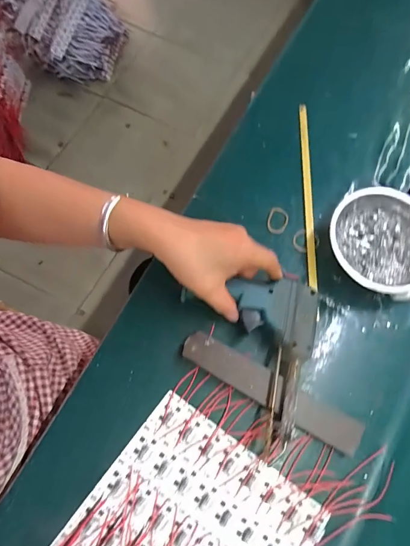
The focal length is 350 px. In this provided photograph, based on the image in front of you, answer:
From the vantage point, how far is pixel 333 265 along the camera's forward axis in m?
0.410

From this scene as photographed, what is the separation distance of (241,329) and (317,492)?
183 millimetres

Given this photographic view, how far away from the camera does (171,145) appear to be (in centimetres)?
150.8

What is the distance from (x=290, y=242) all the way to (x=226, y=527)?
32.2 cm

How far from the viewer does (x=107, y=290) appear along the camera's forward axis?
4.001ft

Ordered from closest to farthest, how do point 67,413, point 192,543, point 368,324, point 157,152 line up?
point 192,543 < point 67,413 < point 368,324 < point 157,152

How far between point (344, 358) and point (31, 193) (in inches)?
15.25

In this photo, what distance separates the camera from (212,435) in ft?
1.091

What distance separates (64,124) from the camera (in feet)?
5.529

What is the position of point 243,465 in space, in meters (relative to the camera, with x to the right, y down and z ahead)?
(0.040, 0.197, 0.322)

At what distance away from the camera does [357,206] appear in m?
0.422

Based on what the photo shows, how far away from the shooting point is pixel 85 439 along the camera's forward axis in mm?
344

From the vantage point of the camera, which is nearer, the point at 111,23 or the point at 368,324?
the point at 368,324

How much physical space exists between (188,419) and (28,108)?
1776 millimetres

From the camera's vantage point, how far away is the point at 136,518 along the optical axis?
0.992 ft

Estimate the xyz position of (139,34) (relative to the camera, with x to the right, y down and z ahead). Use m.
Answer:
(-0.311, -1.127, 1.887)

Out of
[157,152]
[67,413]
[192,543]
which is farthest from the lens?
[157,152]

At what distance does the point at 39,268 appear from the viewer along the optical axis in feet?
3.996

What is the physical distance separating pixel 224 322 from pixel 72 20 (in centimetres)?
172.9

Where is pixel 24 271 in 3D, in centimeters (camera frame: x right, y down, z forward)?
(-60.8, 1.1, 120.7)

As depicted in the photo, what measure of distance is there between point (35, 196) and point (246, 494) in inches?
14.97

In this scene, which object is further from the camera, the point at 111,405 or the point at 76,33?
the point at 76,33
